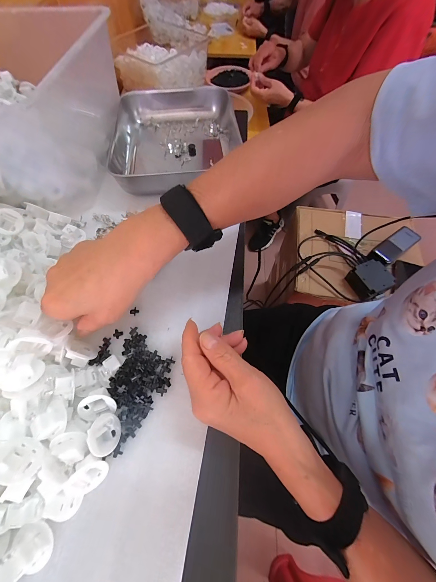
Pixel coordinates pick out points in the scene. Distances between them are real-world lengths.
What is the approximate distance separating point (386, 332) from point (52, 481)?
13.05 inches

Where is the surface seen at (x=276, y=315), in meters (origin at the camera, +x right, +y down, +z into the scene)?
(0.130, 0.054, 0.526)

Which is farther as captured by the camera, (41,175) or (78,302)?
(41,175)

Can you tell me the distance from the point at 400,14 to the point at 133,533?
1.09 meters

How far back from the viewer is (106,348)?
26.4 centimetres

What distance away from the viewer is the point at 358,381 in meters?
0.28

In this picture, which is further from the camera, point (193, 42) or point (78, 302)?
point (193, 42)

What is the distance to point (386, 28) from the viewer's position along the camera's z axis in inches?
23.82

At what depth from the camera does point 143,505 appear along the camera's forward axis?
208 mm

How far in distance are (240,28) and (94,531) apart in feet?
6.65

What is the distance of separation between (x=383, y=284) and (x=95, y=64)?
0.70 m

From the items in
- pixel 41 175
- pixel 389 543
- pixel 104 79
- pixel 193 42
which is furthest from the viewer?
pixel 193 42

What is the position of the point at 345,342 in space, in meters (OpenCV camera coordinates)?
(0.177, 0.071, 0.331)

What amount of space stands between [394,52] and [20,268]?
1.04 metres

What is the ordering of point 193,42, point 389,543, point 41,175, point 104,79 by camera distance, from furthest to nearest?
point 193,42
point 104,79
point 41,175
point 389,543

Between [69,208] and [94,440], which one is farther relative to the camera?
[69,208]

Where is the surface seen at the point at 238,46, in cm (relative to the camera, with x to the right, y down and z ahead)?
(10.7, -130.4, 127.2)

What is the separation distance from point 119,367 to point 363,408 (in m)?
0.28

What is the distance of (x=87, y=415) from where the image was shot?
0.741 ft

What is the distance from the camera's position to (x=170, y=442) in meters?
0.23

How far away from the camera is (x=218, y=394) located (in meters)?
0.19

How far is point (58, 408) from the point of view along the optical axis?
21.5 centimetres

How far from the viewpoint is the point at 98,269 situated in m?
0.20
